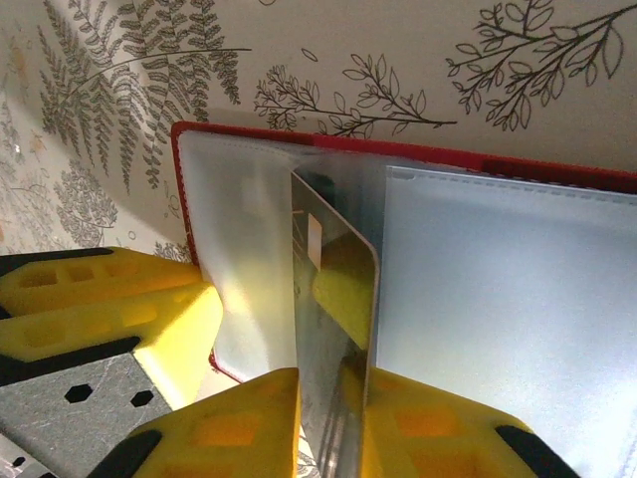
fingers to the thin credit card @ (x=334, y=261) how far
Around 32mm, I'd say.
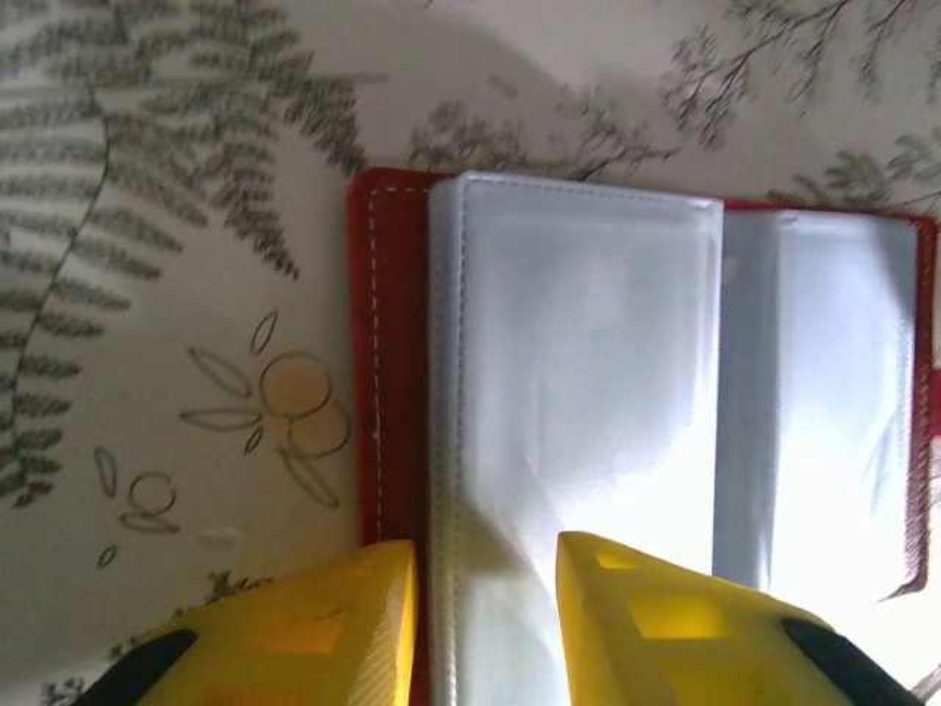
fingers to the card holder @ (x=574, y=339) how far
Around 40mm, I'd say.
